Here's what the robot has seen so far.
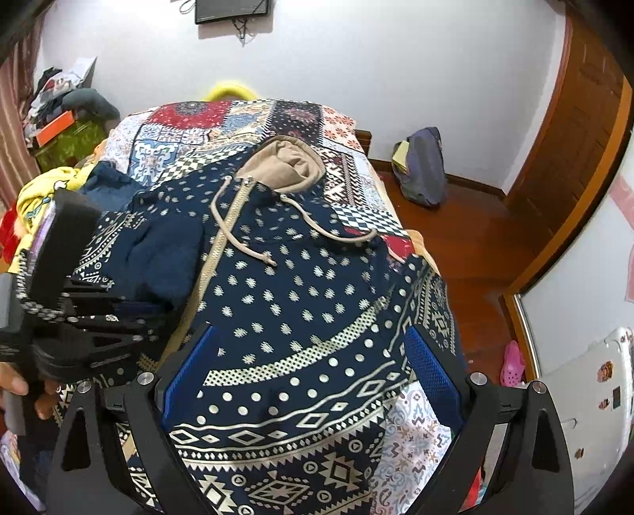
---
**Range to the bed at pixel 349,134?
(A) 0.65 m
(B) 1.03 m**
A

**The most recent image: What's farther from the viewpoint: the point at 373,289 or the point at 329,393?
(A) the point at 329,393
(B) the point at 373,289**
B

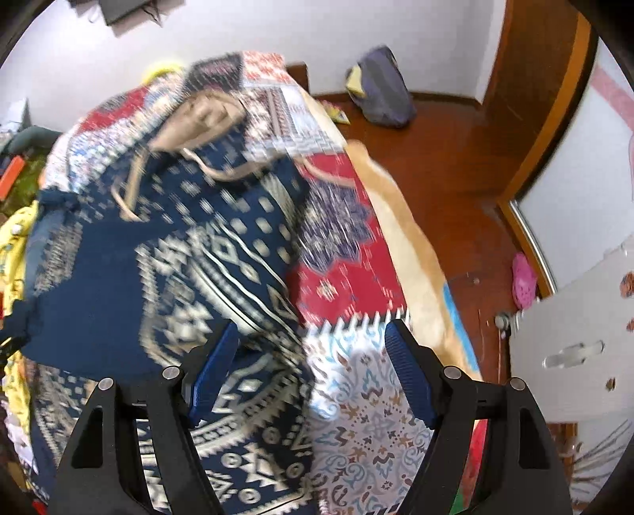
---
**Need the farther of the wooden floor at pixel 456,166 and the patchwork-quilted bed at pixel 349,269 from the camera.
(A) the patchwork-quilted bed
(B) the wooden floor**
B

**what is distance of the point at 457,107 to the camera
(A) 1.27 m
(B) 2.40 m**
A

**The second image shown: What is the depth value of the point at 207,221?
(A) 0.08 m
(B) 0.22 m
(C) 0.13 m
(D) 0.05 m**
B

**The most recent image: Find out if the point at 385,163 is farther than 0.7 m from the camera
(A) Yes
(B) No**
A

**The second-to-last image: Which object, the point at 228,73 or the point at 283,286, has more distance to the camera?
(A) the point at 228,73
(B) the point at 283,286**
A

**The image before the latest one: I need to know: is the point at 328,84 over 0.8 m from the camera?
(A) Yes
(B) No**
A

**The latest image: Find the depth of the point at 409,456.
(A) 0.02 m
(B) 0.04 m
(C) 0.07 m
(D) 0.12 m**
D

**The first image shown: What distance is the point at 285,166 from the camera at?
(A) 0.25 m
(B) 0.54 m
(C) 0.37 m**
C

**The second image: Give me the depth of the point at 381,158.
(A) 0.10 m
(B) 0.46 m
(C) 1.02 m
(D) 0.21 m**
C

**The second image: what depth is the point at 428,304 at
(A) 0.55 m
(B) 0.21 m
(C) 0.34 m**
B

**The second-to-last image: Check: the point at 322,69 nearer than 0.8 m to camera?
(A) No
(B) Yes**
A

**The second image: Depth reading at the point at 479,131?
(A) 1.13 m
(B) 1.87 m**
A

